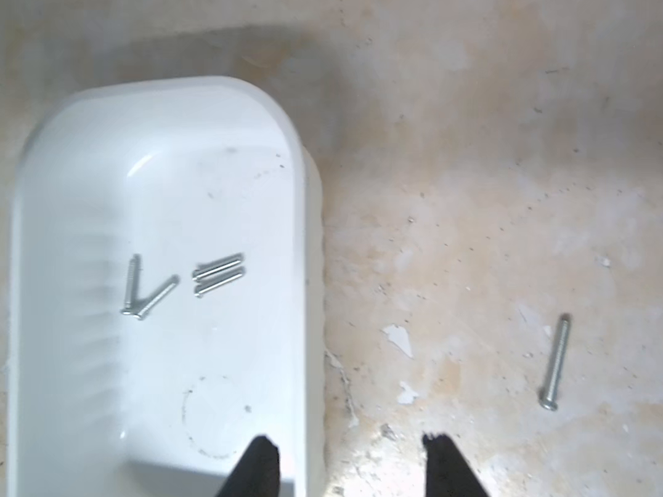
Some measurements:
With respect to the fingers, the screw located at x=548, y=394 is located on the right.
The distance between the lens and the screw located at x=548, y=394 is 21.1 centimeters.
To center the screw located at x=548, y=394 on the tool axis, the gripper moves 11.1 centimeters to the right and 7.8 centimeters down.
